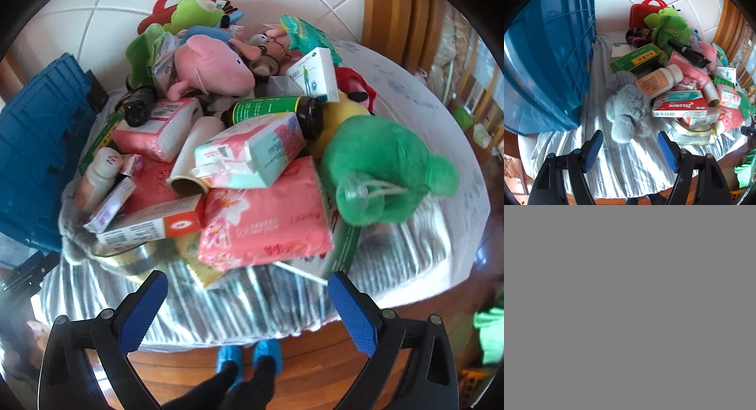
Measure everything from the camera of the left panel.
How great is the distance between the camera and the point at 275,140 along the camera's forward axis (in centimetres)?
14.8

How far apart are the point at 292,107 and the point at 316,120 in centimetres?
2.8

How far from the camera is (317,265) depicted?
0.603 feet

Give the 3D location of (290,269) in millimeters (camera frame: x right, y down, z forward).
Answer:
(43, 58, 194)

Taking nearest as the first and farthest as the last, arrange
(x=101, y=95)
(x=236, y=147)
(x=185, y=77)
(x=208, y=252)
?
(x=236, y=147)
(x=208, y=252)
(x=185, y=77)
(x=101, y=95)

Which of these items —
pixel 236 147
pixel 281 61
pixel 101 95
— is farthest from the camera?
pixel 101 95

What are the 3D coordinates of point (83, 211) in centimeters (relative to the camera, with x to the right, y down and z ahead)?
(-24.6, -0.3, 20.9)

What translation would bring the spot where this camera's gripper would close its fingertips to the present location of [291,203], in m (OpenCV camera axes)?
(0.031, -0.044, 0.018)

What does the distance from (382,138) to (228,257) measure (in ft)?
0.538

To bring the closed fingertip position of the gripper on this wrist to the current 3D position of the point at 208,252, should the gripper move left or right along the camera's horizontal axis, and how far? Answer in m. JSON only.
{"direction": "left", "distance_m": 0.036}

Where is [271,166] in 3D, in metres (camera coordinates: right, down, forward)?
(0.017, -0.037, 0.148)

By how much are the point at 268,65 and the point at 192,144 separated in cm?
19.2

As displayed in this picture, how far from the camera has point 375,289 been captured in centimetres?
17.8

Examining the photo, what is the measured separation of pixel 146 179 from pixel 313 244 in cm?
20.7

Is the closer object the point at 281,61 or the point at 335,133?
the point at 335,133

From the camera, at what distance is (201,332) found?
188 mm

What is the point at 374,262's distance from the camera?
0.620 ft

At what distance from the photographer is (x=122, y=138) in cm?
21.2

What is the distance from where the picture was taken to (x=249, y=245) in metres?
0.148

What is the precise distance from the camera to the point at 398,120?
26.6 centimetres

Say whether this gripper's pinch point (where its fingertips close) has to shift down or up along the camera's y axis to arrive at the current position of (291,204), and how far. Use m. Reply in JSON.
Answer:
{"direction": "up", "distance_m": 0.044}

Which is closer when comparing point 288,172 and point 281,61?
point 288,172

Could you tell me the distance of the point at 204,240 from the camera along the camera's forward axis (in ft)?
0.553

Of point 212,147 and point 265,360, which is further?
point 265,360

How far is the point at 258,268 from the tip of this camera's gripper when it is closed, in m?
0.080

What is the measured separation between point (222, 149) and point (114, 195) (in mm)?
135

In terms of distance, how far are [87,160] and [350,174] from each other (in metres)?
0.419
